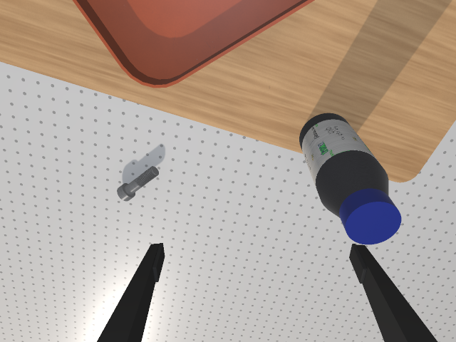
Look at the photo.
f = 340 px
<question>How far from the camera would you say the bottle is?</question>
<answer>approx. 7.8 inches</answer>
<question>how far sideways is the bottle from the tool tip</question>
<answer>right by 2.3 inches</answer>
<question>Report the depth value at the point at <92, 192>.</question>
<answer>approx. 12.7 inches</answer>
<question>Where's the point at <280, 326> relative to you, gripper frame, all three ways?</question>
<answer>right by 1.9 inches, down by 10.4 inches and forward by 6.0 inches</answer>
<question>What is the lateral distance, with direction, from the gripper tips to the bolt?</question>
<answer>left by 3.9 inches</answer>
